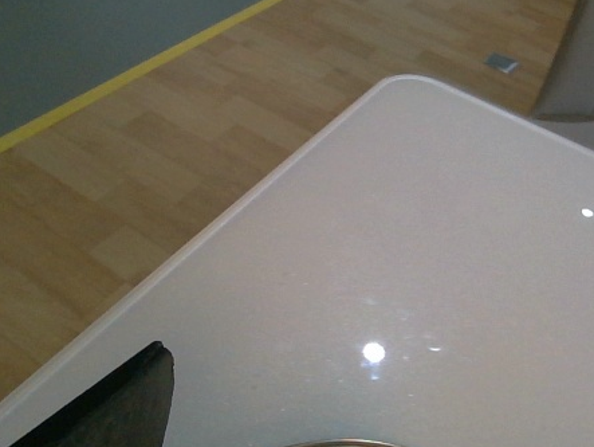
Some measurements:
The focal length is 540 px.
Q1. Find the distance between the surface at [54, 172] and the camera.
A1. 148 centimeters

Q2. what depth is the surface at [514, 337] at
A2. 35 centimeters

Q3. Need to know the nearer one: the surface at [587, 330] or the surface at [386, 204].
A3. The surface at [587, 330]

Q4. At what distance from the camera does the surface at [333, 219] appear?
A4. 41 centimeters

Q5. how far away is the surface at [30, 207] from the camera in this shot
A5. 139 centimeters

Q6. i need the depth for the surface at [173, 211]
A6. 143 centimeters

